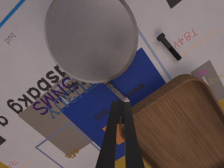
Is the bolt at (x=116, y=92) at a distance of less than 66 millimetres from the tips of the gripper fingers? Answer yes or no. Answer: Yes.
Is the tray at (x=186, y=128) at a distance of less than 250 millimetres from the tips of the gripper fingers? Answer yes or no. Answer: Yes.
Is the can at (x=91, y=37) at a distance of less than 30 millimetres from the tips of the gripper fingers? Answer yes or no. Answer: No.
